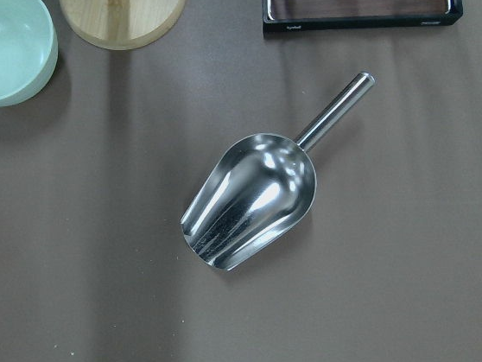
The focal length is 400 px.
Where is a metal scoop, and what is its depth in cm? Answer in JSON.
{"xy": [258, 193], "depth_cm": 39.5}
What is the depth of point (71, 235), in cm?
42.4
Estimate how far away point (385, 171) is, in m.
0.414
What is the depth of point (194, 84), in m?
0.441
